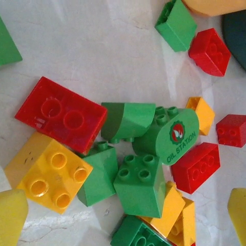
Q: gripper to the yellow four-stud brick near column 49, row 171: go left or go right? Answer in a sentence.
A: Compared with the jaws, the yellow four-stud brick near column 49, row 171 is off to the left.
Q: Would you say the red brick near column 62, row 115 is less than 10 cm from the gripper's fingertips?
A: Yep
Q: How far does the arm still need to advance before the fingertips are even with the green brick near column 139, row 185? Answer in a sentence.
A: For the fingertips to be even with the green brick near column 139, row 185, the arm must advance 4.2 cm.
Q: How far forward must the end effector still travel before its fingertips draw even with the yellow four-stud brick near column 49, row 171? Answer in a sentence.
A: The remaining forward travel before the fingers are even with the yellow four-stud brick near column 49, row 171 is 1.6 cm.
